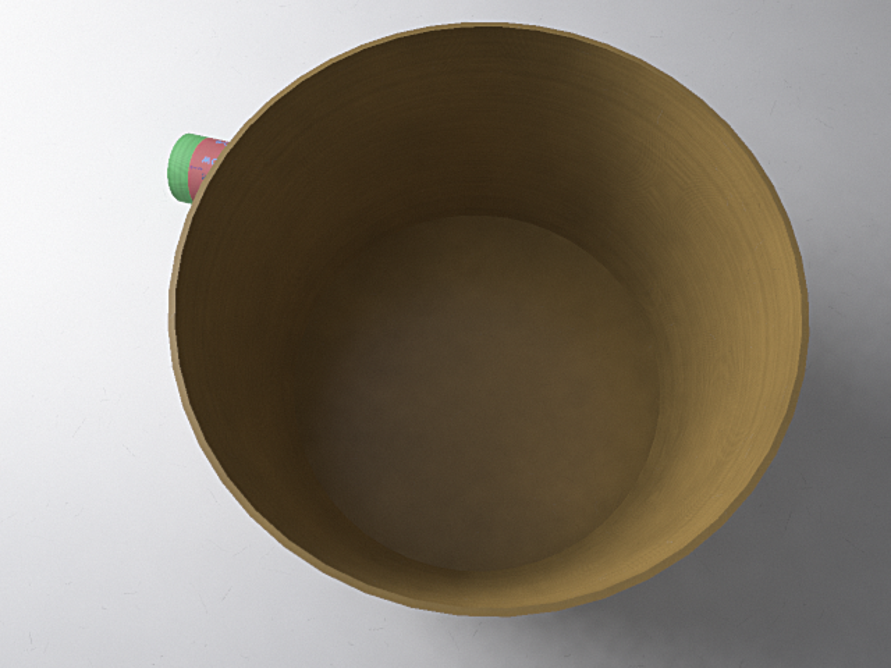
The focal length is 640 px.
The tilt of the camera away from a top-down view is 19 deg.
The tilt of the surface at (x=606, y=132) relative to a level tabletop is 88 deg.
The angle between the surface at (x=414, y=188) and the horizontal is 87 deg.
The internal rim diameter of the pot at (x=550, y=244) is 25.2 centimeters.
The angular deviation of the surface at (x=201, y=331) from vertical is 1 deg.
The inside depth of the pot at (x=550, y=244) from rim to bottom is 16.7 centimeters.
